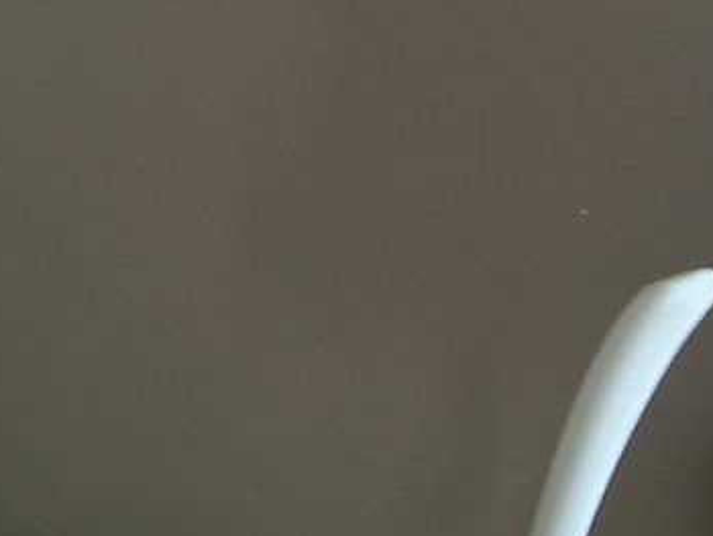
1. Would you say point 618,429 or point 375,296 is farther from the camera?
Point 375,296.
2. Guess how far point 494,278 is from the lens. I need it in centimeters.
26.1 cm.
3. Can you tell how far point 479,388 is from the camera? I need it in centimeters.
26.1 cm.
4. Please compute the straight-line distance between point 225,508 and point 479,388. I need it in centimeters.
8.5 cm.
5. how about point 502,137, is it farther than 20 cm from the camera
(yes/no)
Yes.
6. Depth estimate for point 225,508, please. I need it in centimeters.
28.7 cm.
